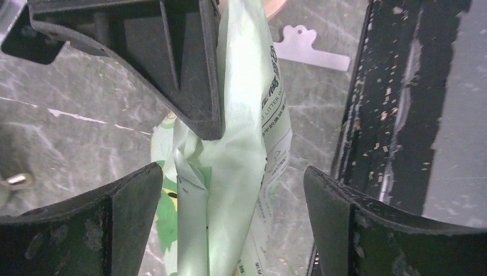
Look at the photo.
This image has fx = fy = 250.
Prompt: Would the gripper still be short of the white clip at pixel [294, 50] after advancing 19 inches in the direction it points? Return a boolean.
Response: False

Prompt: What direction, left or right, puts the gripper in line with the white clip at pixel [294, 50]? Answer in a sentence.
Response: To center on the white clip at pixel [294, 50], the arm must translate right.

